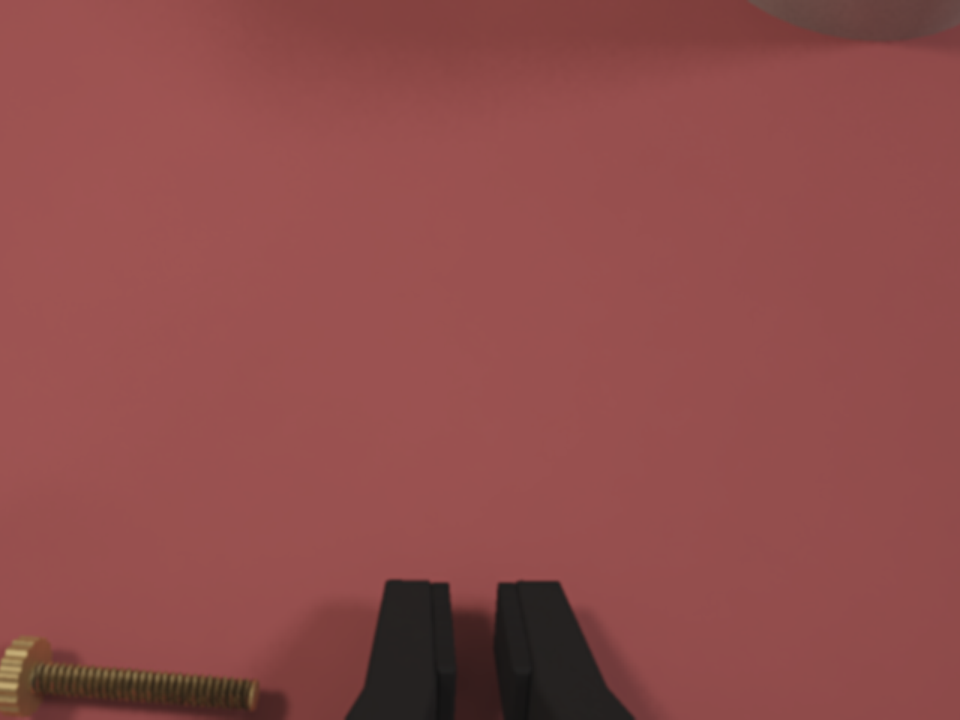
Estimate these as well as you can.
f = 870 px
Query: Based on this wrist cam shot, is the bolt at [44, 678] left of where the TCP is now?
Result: yes
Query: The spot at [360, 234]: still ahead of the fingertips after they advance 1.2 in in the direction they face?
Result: yes
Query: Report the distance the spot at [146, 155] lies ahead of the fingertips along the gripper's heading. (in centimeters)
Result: 6.7 cm
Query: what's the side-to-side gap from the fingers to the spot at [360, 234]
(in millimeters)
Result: left 16 mm
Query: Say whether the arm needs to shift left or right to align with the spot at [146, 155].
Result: left
